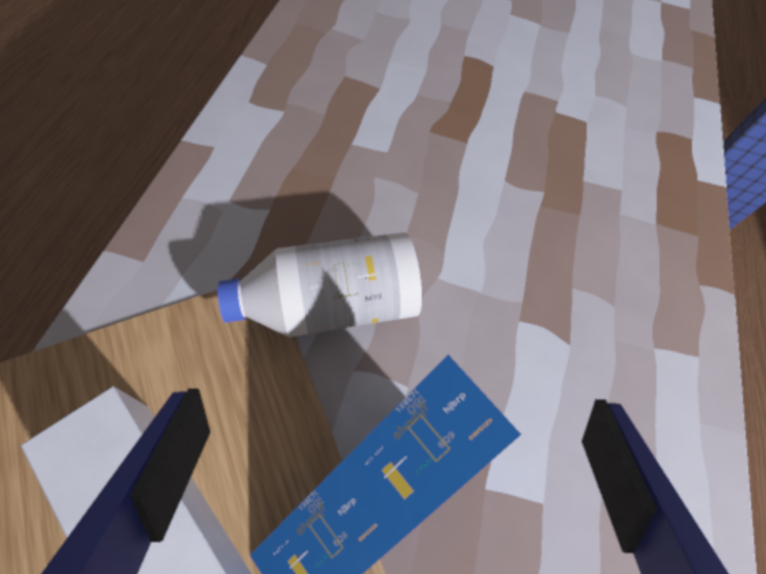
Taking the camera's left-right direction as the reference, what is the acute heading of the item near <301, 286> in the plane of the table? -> 11°
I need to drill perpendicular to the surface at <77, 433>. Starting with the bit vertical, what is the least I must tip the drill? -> 0°
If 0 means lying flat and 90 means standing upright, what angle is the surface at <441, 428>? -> 42°
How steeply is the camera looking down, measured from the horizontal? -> 64°
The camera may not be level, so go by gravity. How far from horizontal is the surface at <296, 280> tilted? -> 14°
